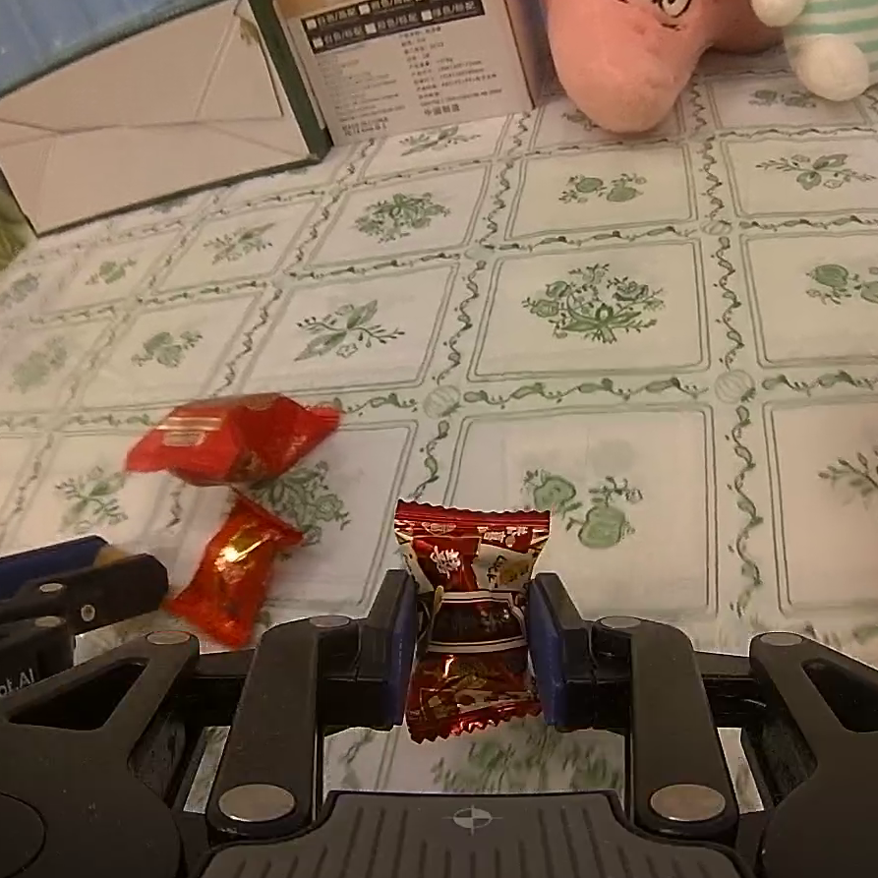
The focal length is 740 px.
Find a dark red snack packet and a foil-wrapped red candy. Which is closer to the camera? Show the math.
Dark red snack packet: at (224, 597), depth ≈ 21.5 cm
Foil-wrapped red candy: at (470, 561), depth ≈ 14.0 cm
Depths: 14.0 < 21.5
Closer to the camera: foil-wrapped red candy
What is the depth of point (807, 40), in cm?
31.9
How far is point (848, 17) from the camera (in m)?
0.305
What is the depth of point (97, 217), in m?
0.496
